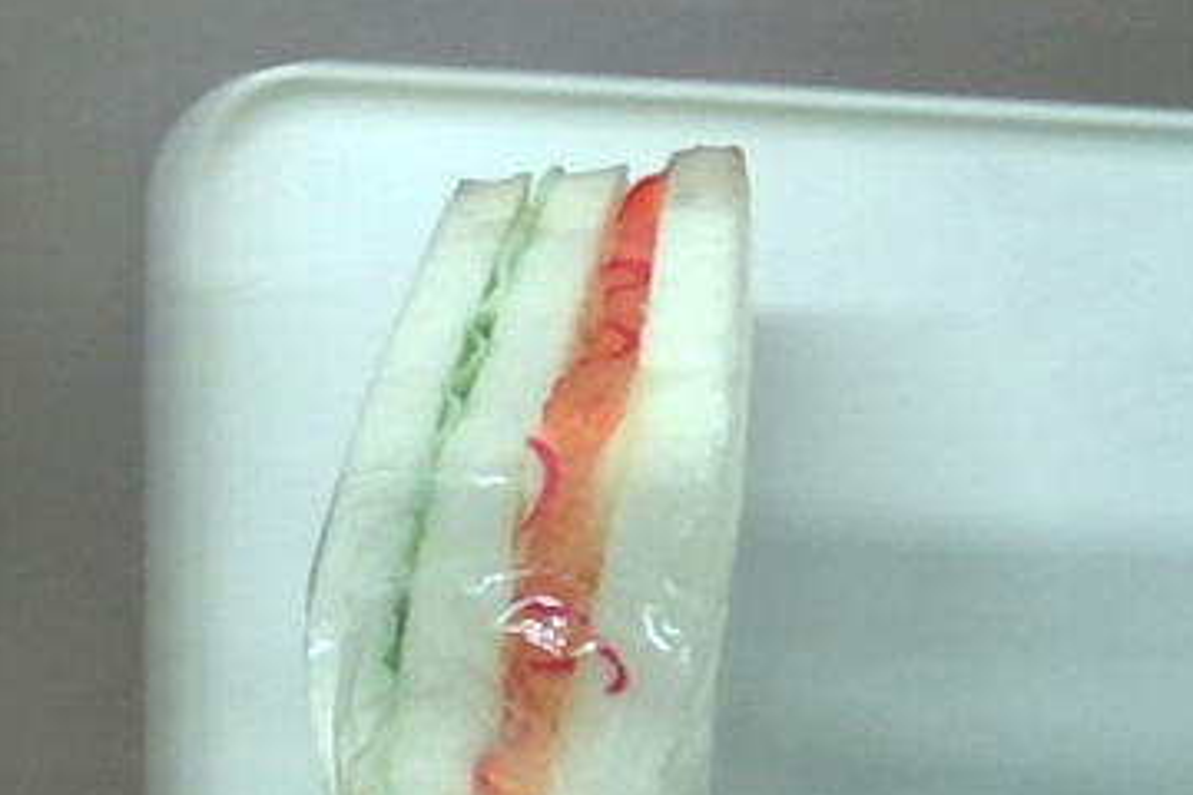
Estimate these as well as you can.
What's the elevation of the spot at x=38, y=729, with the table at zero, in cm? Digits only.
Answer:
0.0
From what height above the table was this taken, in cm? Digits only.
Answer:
31.9
